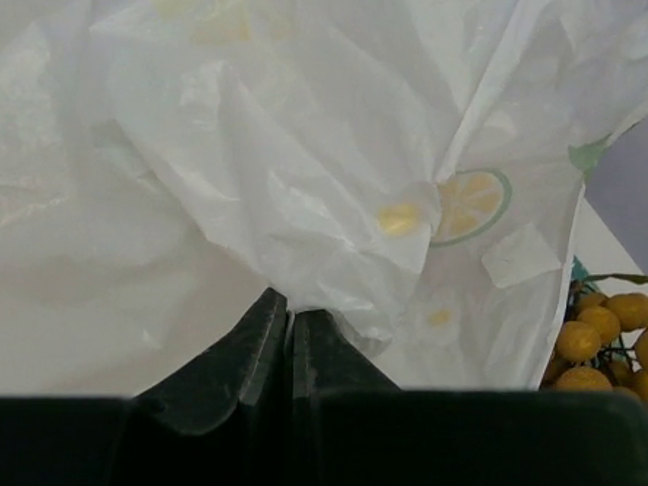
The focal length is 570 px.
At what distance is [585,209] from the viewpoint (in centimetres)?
55.1

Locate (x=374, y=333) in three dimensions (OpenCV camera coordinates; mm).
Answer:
(11, 19, 124)

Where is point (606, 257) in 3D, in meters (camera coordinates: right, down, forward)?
(0.262, 0.013, 0.531)

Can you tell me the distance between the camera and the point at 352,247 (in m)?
0.124

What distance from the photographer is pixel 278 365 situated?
0.343ft

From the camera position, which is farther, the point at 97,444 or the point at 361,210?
the point at 361,210

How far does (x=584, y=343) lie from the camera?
330mm

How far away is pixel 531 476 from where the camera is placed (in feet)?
0.105

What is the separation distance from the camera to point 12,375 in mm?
244

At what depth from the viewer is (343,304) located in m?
0.124

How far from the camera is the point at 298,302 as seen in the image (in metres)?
0.127

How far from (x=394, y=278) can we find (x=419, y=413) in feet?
0.293

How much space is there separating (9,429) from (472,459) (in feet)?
0.089

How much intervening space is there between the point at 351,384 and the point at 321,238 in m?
0.046

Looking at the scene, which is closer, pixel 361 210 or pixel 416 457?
pixel 416 457

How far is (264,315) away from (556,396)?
8.9 centimetres

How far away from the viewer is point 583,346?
12.98 inches

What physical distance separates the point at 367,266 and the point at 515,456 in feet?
0.299

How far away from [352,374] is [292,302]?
0.135ft

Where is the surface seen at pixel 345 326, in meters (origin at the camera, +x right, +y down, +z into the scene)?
(0.005, 0.018, 0.125)
